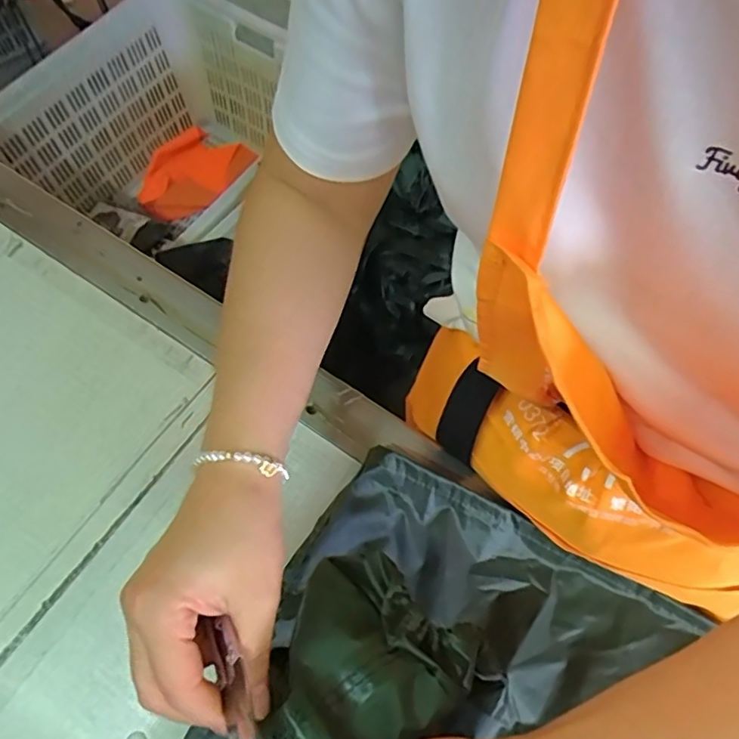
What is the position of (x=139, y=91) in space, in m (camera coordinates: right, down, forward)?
(-0.593, -0.717, 1.480)

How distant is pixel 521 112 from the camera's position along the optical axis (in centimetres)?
18.3

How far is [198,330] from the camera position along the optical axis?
504 millimetres

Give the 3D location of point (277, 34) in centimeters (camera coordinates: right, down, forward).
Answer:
(-22.4, -81.8, 140.3)

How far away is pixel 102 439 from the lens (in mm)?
458

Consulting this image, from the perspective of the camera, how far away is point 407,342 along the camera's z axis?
1180 mm

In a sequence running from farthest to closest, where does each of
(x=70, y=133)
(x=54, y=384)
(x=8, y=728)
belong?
(x=70, y=133) > (x=54, y=384) > (x=8, y=728)

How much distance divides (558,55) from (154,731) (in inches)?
17.43

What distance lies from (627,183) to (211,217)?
3.231 ft

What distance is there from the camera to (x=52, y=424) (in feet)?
1.51

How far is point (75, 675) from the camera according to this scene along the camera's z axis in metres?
0.39

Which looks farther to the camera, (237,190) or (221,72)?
(221,72)

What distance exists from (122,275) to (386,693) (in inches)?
16.53

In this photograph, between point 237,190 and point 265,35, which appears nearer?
point 237,190

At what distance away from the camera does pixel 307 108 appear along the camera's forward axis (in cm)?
29.6

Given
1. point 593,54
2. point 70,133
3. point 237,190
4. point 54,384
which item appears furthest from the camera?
point 70,133

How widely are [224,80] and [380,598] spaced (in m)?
1.56

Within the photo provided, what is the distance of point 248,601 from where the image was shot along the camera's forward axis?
262 millimetres

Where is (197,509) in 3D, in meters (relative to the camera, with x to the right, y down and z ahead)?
(-0.083, 0.068, 0.279)

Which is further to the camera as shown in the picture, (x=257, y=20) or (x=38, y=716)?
(x=257, y=20)

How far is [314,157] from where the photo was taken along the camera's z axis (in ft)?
1.03

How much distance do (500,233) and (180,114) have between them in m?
1.65

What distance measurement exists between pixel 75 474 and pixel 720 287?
17.34 inches
